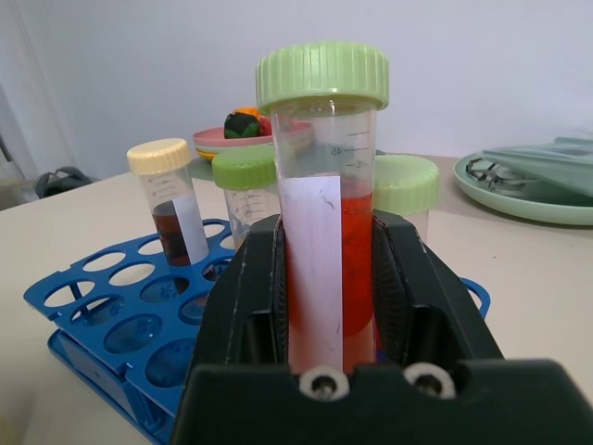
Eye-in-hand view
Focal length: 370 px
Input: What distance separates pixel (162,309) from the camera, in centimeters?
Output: 18.8 cm
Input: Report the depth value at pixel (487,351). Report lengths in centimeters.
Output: 6.4 cm
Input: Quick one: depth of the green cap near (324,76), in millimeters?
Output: 74 mm
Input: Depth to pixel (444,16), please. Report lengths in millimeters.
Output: 463 mm
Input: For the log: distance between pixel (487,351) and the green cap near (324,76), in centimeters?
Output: 6.0 cm
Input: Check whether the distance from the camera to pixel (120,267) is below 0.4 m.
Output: yep
